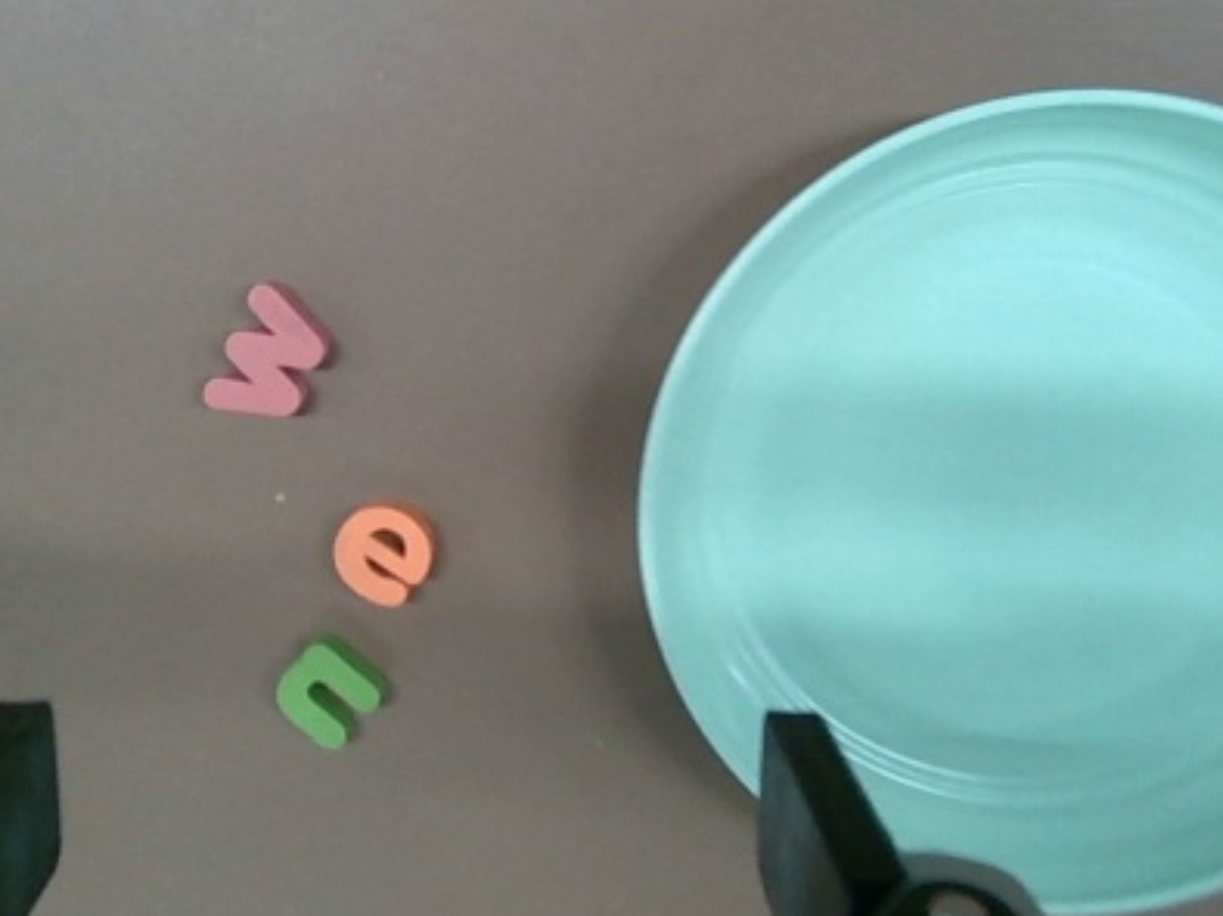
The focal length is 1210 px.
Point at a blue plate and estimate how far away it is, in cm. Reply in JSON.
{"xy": [1066, 454], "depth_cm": 29.8}
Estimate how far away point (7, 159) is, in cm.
31.7
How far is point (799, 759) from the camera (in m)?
0.132
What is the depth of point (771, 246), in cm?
27.9
